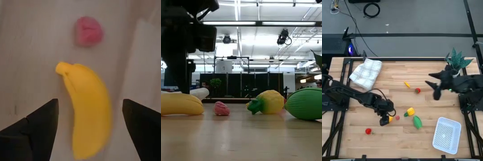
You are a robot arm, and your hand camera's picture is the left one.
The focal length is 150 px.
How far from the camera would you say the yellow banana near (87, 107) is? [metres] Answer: The yellow banana near (87, 107) sits about 0.133 m away.
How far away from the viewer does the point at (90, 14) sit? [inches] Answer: Roughly 5.9 in.
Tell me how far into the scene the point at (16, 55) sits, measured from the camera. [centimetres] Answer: About 13.0 cm.
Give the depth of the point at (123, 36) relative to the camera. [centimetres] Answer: The point at (123, 36) sits about 16.2 cm away.
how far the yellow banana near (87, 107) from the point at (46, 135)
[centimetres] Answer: Just about 6.1 cm.
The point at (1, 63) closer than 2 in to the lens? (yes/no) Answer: no
